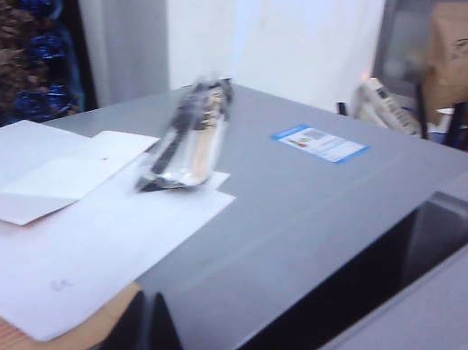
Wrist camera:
Are my fingertips within 40 cm of the plastic-wrapped packet located at <182, 159>? (Y/N)
Y
